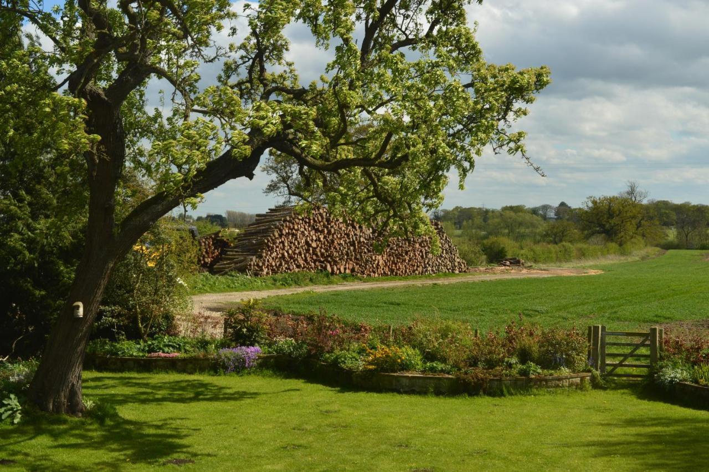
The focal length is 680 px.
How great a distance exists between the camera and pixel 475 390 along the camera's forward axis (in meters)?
13.1

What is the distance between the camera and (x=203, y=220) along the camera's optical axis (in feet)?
171

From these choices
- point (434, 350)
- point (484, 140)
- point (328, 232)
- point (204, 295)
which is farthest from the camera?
point (328, 232)

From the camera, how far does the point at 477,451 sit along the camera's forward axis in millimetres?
9352

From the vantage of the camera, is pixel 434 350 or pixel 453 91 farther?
pixel 434 350

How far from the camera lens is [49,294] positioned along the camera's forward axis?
49.6 feet

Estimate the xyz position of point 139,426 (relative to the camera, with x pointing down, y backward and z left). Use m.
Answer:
(2.94, -10.56, 3.32)

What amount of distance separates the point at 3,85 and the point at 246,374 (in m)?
7.53

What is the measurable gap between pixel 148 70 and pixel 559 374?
945 cm

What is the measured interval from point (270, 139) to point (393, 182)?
3.07 m

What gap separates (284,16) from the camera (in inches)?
476

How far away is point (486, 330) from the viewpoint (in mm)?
19438

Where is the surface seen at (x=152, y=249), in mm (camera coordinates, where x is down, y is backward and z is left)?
(322, -16547, 4892)

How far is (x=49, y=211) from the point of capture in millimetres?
15336

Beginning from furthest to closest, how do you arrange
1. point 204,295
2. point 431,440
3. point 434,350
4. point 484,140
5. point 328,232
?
point 328,232 > point 204,295 > point 434,350 > point 484,140 > point 431,440

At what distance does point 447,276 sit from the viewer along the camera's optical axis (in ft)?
144

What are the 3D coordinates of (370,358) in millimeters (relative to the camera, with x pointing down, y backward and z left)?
(2472, -13789, -330)

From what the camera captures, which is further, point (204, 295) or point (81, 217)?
point (204, 295)

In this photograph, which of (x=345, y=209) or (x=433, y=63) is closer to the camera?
(x=433, y=63)

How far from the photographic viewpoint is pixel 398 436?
10125mm

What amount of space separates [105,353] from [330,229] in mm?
21802

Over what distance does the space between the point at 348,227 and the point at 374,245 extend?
76.8ft

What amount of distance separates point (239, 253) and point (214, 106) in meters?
23.2
